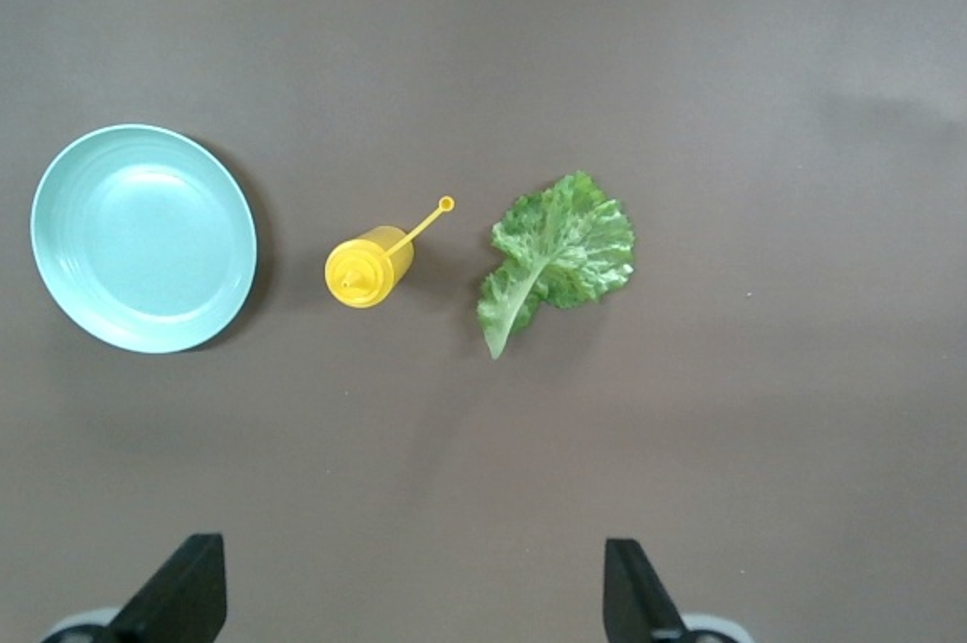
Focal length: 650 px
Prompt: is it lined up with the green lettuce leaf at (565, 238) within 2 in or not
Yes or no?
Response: No.

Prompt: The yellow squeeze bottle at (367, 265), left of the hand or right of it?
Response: Left.

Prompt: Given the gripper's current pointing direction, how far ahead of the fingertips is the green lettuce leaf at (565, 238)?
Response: 41.1 cm.

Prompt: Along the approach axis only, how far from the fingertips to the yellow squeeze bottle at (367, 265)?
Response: 28.0 cm.

